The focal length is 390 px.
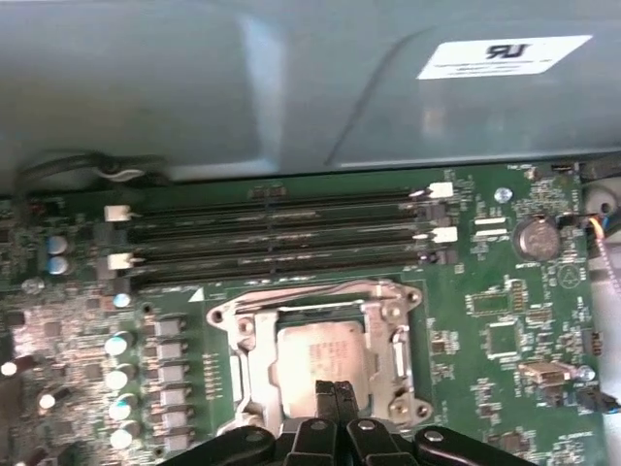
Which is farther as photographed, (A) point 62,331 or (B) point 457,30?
(A) point 62,331

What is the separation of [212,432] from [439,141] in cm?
16.4

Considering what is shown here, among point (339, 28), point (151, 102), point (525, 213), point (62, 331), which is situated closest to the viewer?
point (339, 28)

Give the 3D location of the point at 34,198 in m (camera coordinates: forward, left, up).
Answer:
(0.175, 0.127, 0.018)

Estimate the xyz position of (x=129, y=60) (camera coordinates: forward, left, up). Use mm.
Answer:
(79, 38, 37)

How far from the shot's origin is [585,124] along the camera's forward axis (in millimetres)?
144

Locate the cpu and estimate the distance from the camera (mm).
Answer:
(320, 354), 175 mm

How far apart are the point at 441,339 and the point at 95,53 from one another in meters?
0.179

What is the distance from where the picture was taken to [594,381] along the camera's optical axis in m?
0.195

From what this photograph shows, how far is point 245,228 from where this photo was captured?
7.08 inches

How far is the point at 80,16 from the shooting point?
2.52 inches

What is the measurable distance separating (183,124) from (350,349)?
11.9 centimetres

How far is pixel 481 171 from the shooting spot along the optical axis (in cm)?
19.4

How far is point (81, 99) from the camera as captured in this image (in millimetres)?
95

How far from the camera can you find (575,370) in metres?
0.183

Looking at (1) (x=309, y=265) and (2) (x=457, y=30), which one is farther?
(1) (x=309, y=265)

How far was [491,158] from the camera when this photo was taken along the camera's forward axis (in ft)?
0.617

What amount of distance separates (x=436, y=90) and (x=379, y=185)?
91mm
